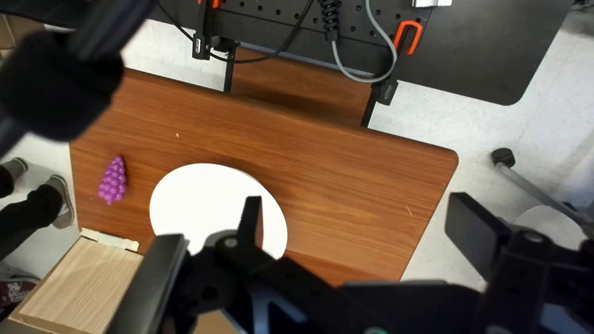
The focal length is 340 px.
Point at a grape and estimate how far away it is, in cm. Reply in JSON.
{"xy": [112, 181], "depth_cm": 54.3}
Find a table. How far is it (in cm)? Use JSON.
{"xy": [334, 158], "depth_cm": 48.6}
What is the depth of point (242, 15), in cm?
43.2
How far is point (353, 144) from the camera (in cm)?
47.2
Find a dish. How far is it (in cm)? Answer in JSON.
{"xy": [202, 204], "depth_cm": 55.4}
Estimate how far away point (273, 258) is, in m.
0.100
